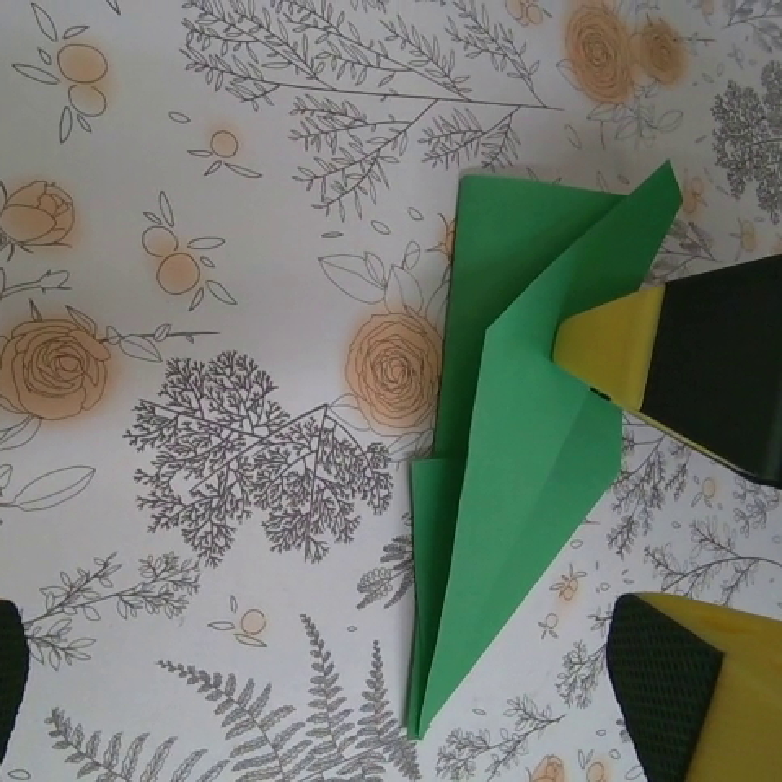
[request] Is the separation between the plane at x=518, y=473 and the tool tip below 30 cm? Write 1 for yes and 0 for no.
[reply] 1
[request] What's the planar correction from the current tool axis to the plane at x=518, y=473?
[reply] right by 6.8 cm; down by 4.2 cm
